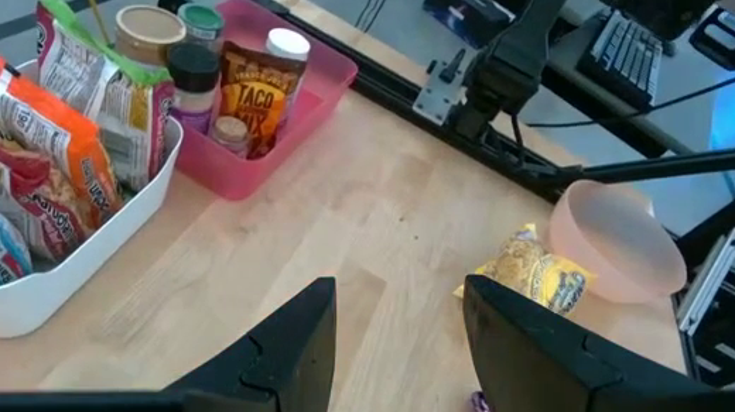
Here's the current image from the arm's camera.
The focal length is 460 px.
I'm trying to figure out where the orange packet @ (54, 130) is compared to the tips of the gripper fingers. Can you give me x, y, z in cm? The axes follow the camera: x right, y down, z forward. (-19.9, -7.0, 17.7)
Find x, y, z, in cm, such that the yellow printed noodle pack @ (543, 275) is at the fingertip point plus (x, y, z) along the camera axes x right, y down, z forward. (18.5, 4.8, 36.1)
